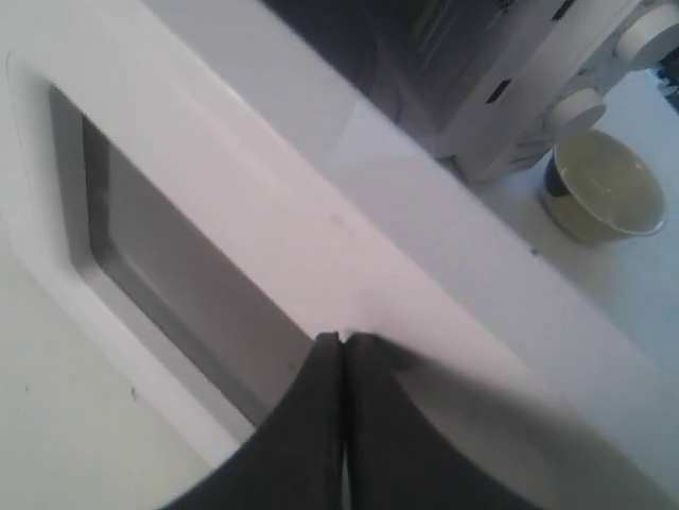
**depth from camera for the spot at <398, 402>
[A] 86 mm
[B] 44 mm**
A

**I'm checking: the spot at <290, 391> further than 200 mm from the camera?
[A] Yes
[B] No**
B

**Depth reading at the spot at <397, 438>?
[A] 156 mm
[B] 76 mm
[C] 37 mm**
B

**For this image, is the spot at <521, 224> less than 300 mm away from the camera?
[A] Yes
[B] No**
B

**i need the depth for the spot at <233, 167>
[A] 115 mm
[B] 77 mm
[C] 172 mm**
A

**Depth reading at the spot at <402, 460>?
[A] 70 mm
[B] 50 mm**
A

**how about the spot at <81, 254>, is it farther than 200 mm from the camera
[A] No
[B] Yes**
B

